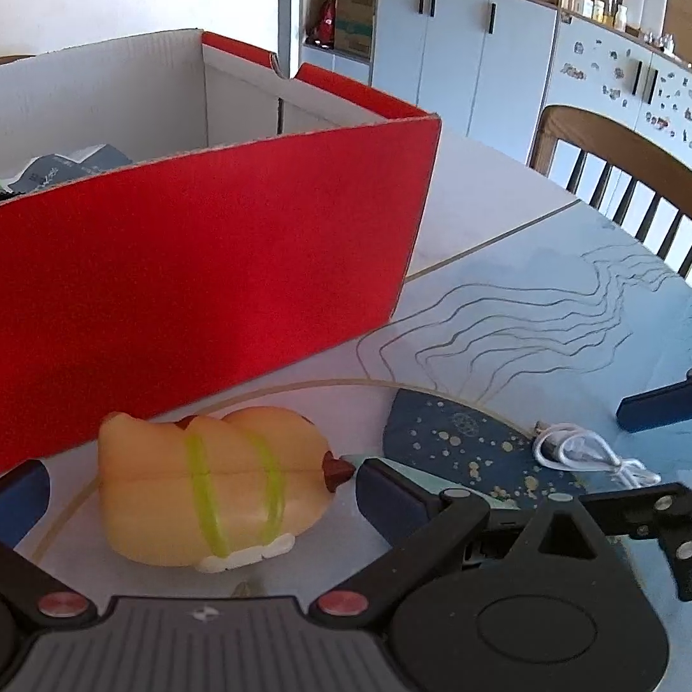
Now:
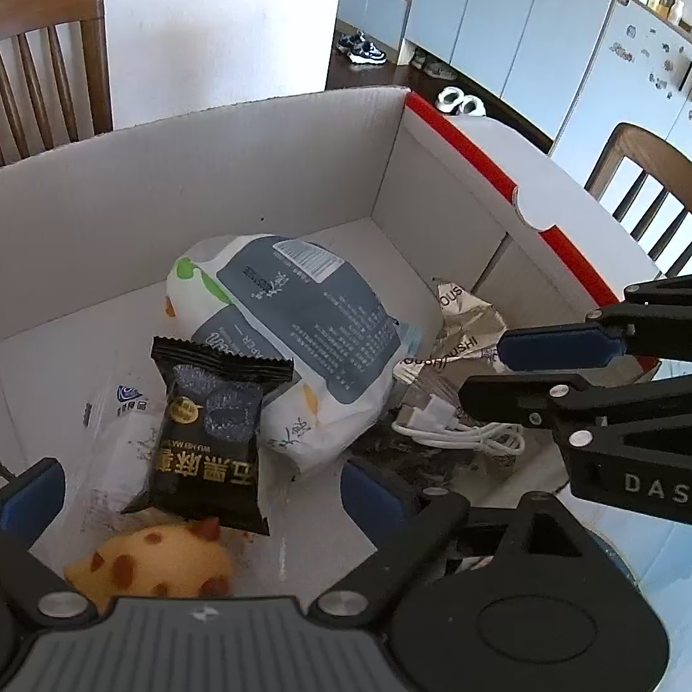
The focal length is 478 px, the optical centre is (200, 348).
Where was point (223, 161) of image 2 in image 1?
[36, 102]
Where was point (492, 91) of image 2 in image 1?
hidden
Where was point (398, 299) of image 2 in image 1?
hidden
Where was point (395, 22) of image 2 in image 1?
hidden
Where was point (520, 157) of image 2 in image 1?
hidden
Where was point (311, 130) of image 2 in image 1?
[112, 72]
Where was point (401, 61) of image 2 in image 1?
hidden
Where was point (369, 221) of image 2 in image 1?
hidden
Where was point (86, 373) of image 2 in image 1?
out of view
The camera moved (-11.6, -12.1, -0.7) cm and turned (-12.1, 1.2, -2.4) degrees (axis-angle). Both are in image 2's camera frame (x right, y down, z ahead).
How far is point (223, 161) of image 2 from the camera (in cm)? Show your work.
Match in image 1: (36, 102)
Lens distortion: too large to triangulate
Depth: about 23.3 cm
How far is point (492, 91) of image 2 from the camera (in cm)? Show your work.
Match in image 1: hidden, so can't triangulate
Depth: about 165.2 cm
